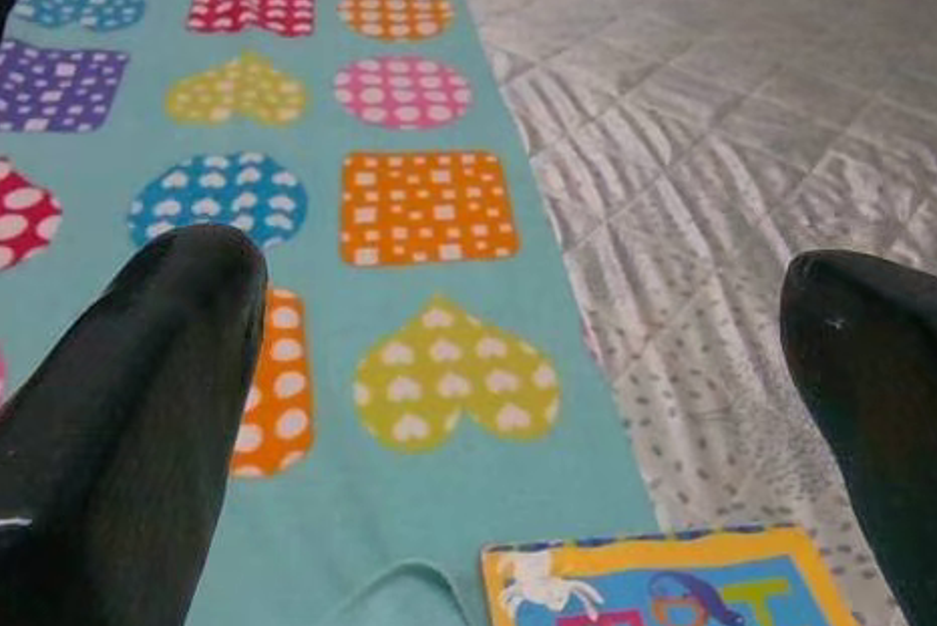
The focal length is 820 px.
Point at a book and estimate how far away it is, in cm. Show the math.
Pixel: (710, 618)
Edges: (491, 617), (851, 617)
Span in the image = 851 - 491 = 360 px
Actual span ~ 18.4 cm
Distance from the camera = focal length * actual span / span in the image = 820 * 18.4 / 360 = 41.9 cm
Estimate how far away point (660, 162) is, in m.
0.729
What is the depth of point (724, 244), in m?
0.645
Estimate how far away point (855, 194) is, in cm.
71.9
